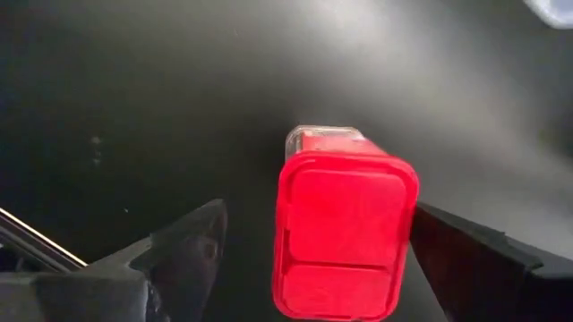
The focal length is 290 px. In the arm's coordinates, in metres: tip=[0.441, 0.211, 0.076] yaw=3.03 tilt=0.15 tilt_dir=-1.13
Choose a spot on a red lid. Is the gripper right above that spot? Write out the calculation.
Red lid: at (345, 237)
Going straight down, the gripper lands at: (318, 213)
Gap right in the picture ≈ 0.008 m
Gap up in the picture ≈ -0.002 m
Picture right, in the arm's axes = (cos(yaw), sin(yaw)) = (cos(3.03), sin(3.03)) = (-0.994, 0.111)
Picture up, in the arm's axes = (-sin(yaw), cos(yaw)) = (-0.111, -0.994)
Move = gap right × picture right + gap up × picture up = 0.008 × (-0.994, 0.111) + (-0.002) × (-0.111, -0.994) = (-0.008, 0.003) m
Goal = tip + move = (0.441, 0.211) + (-0.008, 0.003) = (0.433, 0.214) m
Distance to move = √((-0.008)² + 0.003²) = 0.009 m
Lined up (within 0.02 m)? 0.009 < 0.02, so yes
